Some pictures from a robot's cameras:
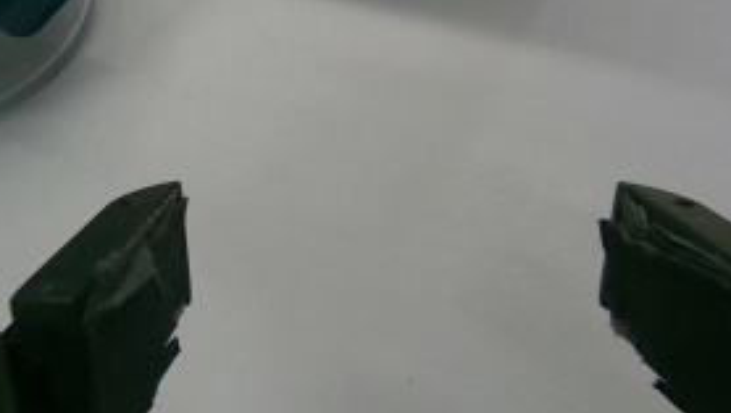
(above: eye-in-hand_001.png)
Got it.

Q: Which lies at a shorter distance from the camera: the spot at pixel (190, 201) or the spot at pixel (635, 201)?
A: spot at pixel (635, 201)
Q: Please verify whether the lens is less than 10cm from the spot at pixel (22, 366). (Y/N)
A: Y
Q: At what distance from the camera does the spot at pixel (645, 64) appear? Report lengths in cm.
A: 22.2
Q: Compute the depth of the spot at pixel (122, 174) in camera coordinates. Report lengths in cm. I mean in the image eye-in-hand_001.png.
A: 22.5
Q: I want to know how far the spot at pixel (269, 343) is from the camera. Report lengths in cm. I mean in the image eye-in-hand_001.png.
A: 18.7
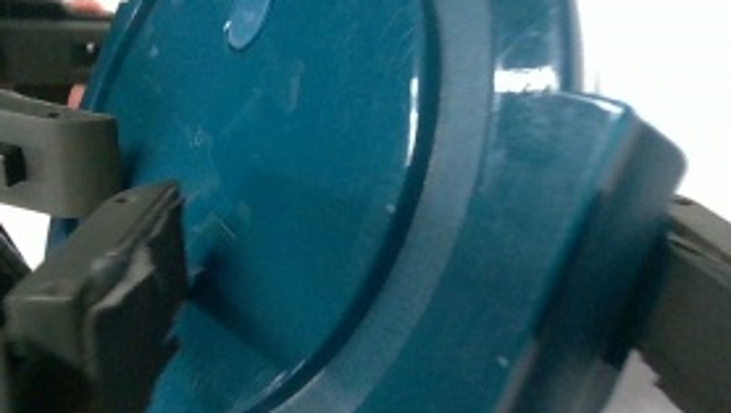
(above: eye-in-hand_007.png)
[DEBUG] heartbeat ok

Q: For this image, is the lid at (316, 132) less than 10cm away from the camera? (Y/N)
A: Y
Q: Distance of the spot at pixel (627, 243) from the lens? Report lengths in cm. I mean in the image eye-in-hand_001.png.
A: 8.8
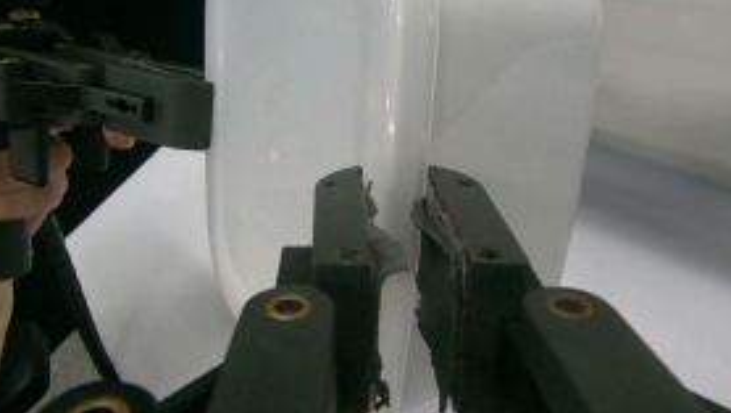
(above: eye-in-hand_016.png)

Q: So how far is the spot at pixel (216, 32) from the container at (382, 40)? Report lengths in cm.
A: 11.1
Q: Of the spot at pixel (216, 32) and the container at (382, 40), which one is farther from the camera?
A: spot at pixel (216, 32)
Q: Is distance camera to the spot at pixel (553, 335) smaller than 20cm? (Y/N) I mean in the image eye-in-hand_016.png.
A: Y
